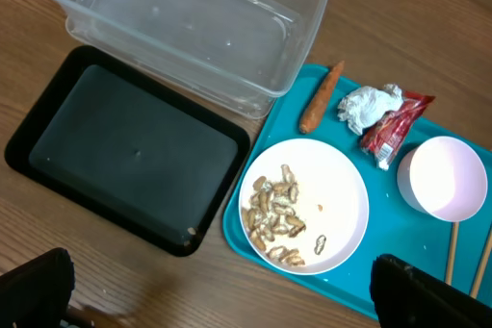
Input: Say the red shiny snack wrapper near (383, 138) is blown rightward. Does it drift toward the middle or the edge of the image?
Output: The edge.
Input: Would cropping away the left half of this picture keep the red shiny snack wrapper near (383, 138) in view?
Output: Yes.
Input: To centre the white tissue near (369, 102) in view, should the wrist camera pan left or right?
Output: Right.
